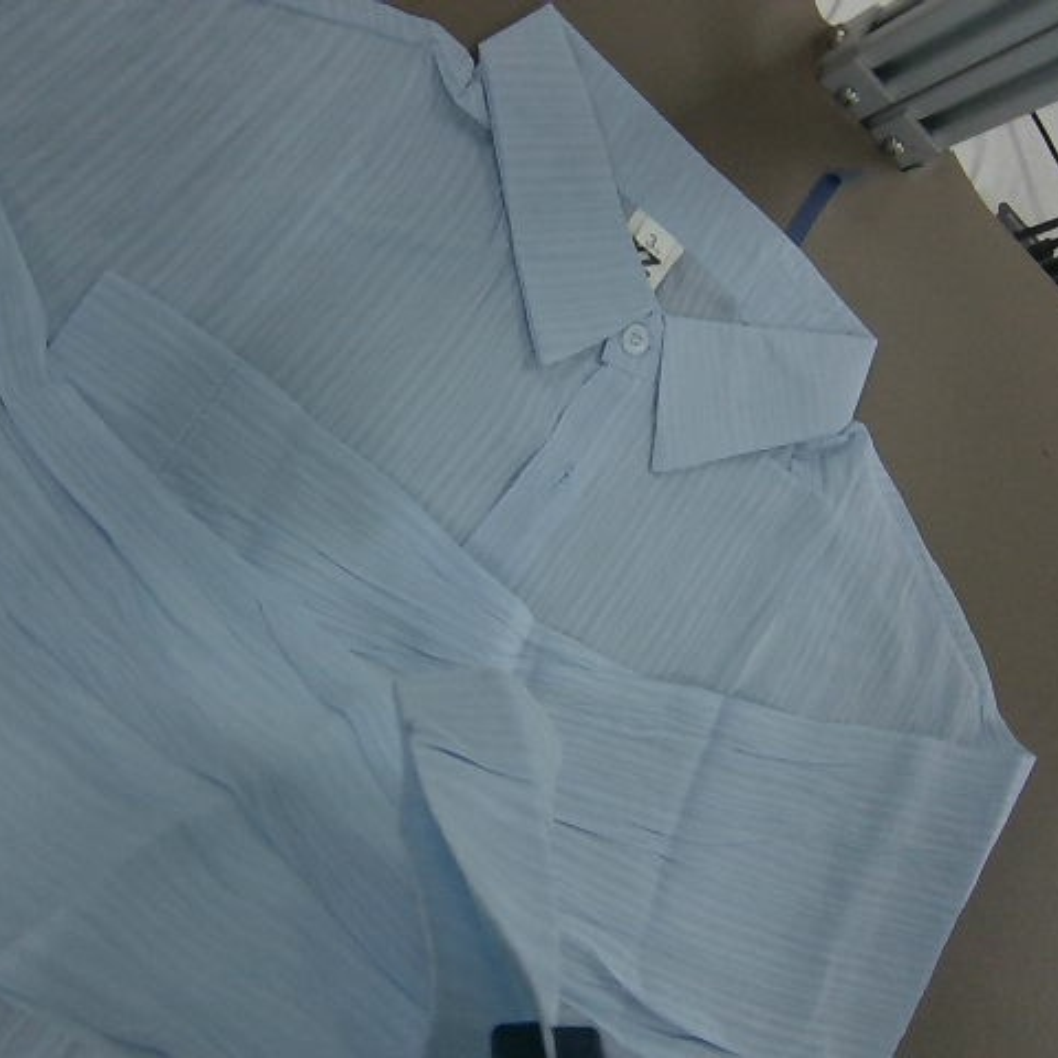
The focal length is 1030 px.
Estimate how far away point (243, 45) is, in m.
0.341
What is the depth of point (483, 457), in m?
0.374
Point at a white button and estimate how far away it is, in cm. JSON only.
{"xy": [638, 336], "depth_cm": 40.3}
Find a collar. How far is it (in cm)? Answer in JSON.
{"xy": [770, 375], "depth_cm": 42.8}
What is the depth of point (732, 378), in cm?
42.1
